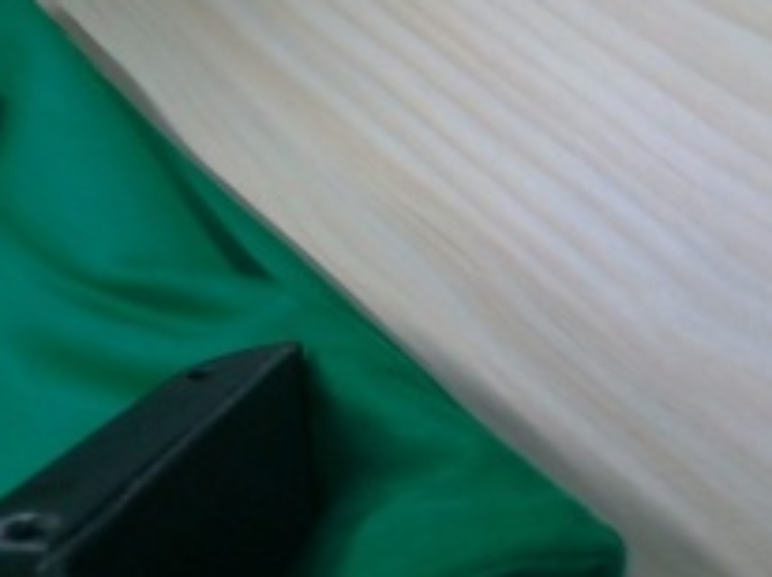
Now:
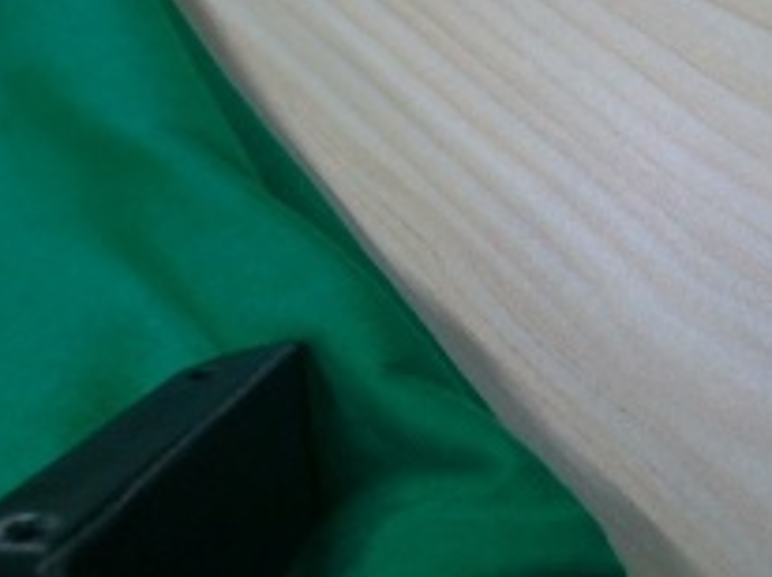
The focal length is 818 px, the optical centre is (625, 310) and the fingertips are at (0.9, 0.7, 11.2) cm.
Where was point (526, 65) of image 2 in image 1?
[544, 78]
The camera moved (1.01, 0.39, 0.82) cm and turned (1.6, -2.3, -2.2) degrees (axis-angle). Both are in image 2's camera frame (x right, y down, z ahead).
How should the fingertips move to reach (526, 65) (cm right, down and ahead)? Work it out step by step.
In image 1: (544, 78)
Lens distortion: small
Corrected for the turn = (544, 78) rotated by (-1.6, 2.3, 2.2) degrees = (586, 101)
Shift in x = 586 − 526 = 60 px
Pixels from centre = 586 − 625 = -39 px
Depth = (focal length × move right − pixels from centre × move ahead) ÷ shift = (818 × 1.01 − (-39) × 0.82) ÷ 60 = (826.18 − (-31.98)) ÷ 60 = 858.16 ÷ 60 = 14.3 cm
Right of the camera = (x − centre x) × depth ÷ focal length = (526 − 625) × 14.3 ÷ 818 = -1.7 cm
Down from the camera = (y − centre y) × depth ÷ focal length = (65 − 310) × 14.3 ÷ 818 = -4.3 cm
Offset = (right, down, depth) − fingertips = (-1.7, -4.3, 14.3) − (0.9, 0.7, 11.2) = (-2.6, -5.0, 3.1) cm
Between the fingers? no
